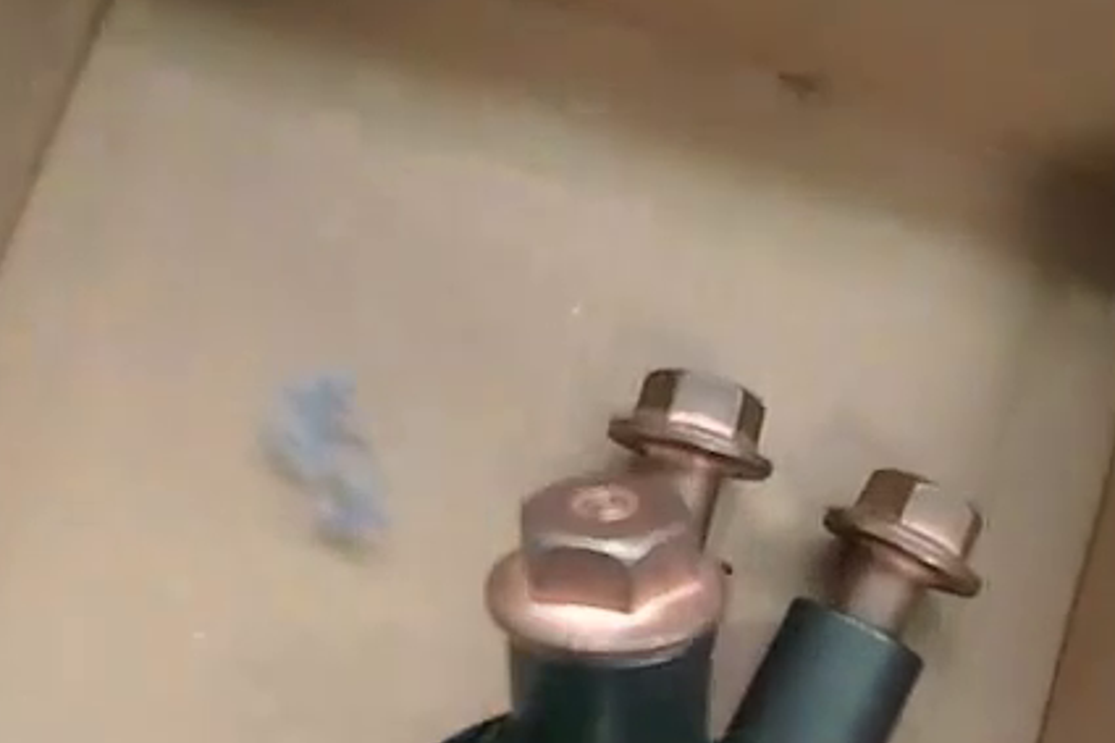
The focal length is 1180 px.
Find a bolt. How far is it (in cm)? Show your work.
Pixel: (693, 426)
Edges: (643, 383), (740, 479)
Size in pixels = sqrt((740 - 643)^2 + (479 - 383)^2) = 136 px
Physical size: about 1.7 cm
Depth = focal length * physical size / size in pixels = 1180 * 1.7 / 136 = 14.8 cm
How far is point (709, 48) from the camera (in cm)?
15.9
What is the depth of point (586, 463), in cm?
15.6
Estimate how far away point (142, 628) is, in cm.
15.1
